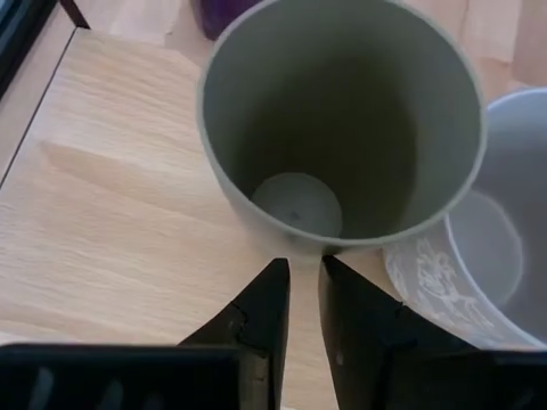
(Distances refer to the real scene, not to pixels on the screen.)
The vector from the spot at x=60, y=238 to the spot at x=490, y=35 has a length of 0.37 meters.
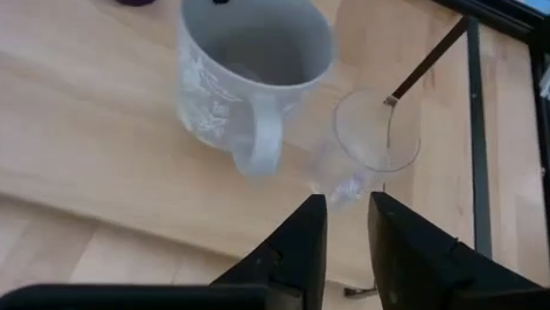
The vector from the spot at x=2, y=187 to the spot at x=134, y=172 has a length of 0.09 meters.
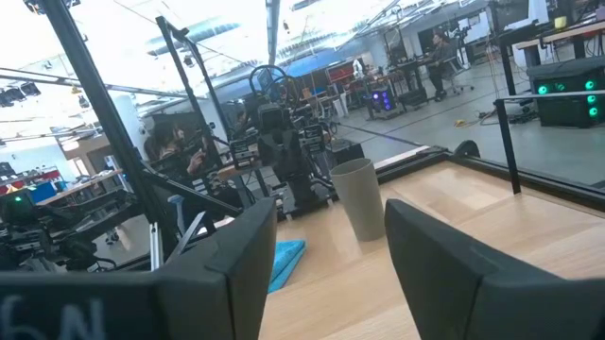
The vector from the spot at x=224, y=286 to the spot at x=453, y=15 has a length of 4.67 meters.
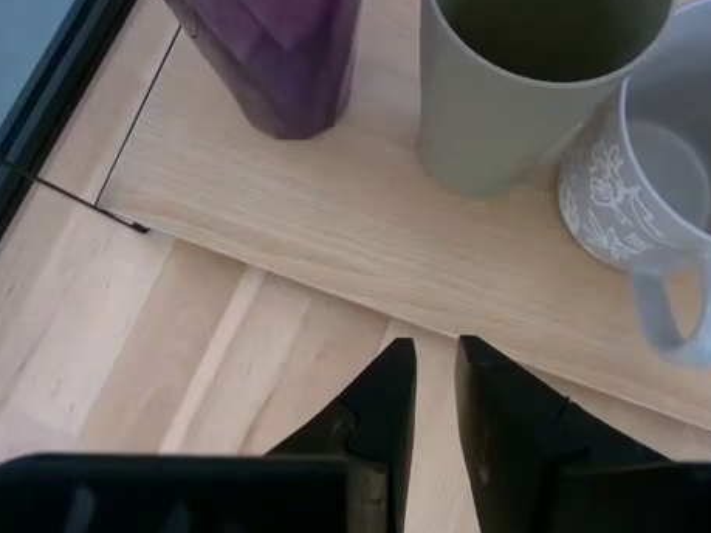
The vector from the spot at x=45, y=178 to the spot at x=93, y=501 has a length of 0.35 meters.
